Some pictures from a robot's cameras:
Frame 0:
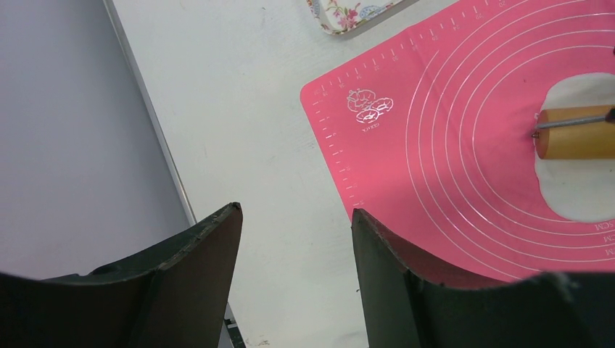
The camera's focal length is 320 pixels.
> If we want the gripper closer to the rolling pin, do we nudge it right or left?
right
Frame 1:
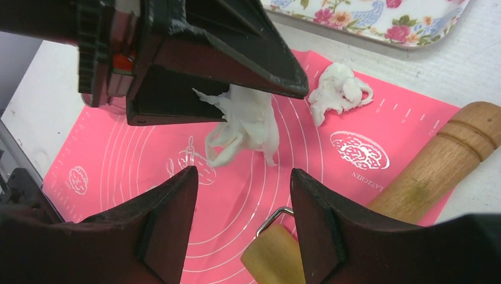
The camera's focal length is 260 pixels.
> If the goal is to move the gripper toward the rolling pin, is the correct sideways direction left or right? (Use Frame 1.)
right
